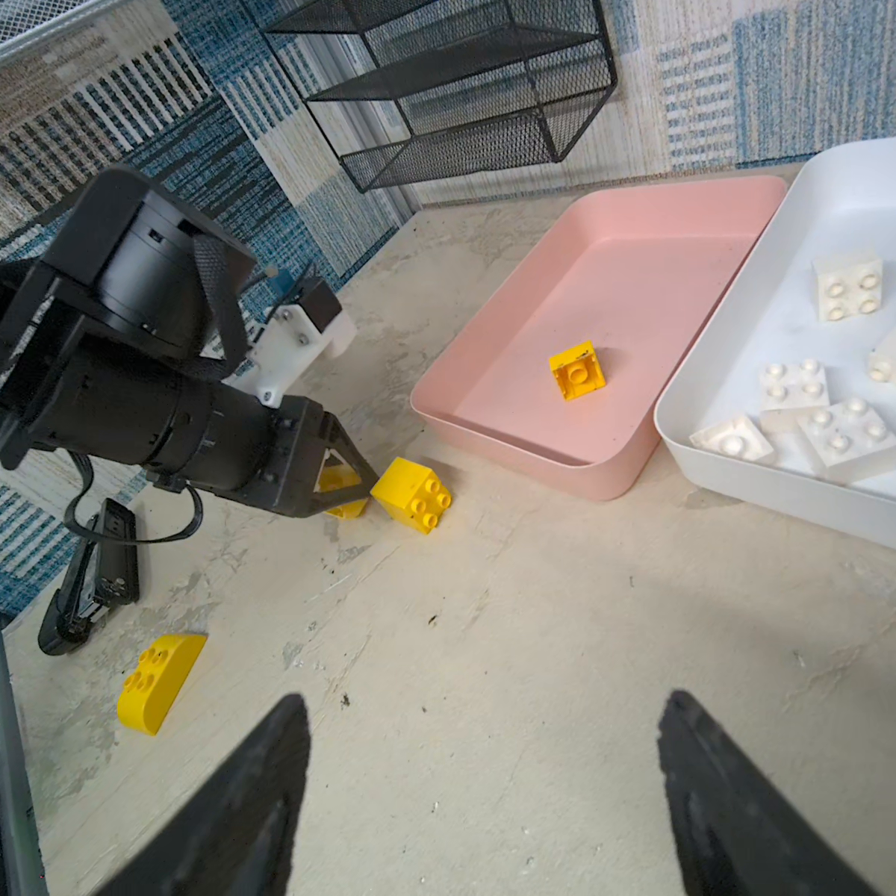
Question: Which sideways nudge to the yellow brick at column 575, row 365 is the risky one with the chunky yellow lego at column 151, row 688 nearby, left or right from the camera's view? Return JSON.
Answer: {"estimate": "left"}

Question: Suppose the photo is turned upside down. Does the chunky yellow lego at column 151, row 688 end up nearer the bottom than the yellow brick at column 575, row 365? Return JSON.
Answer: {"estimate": "no"}

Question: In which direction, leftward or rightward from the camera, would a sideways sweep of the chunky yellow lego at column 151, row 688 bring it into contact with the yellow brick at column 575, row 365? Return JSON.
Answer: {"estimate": "rightward"}

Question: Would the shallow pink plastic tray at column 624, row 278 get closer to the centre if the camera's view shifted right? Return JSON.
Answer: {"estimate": "yes"}

